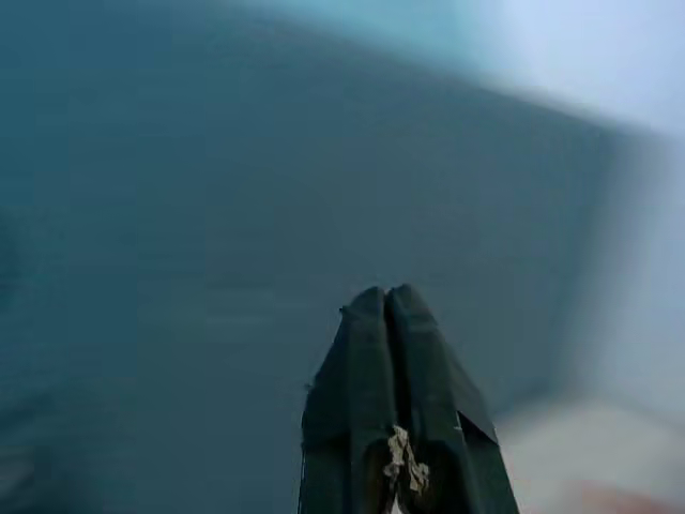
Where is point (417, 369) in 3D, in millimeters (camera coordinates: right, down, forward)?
(12, 19, 75)

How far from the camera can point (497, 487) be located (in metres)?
0.065

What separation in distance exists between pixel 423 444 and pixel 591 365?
82.2cm

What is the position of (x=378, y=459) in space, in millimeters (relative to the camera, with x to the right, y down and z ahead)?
(5, 29, 64)

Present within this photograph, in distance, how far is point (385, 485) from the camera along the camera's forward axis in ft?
0.210

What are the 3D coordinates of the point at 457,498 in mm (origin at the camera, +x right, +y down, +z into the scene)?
(16, 34, 63)

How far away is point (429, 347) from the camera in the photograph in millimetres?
79

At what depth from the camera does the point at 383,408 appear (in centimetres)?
6.8

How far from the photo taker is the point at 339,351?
0.079 m

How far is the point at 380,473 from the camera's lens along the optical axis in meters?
0.064

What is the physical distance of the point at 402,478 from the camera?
2.58 inches

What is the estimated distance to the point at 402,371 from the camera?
7.8 centimetres

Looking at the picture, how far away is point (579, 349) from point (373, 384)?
2.515 ft

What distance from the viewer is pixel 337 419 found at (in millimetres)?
69
